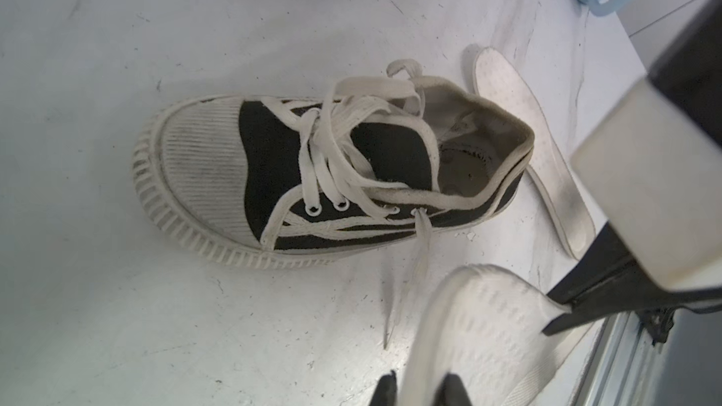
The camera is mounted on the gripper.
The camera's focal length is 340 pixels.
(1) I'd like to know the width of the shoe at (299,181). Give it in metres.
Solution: 0.087 m
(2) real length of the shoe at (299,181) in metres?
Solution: 0.230 m
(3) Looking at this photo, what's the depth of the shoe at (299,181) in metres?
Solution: 0.175 m
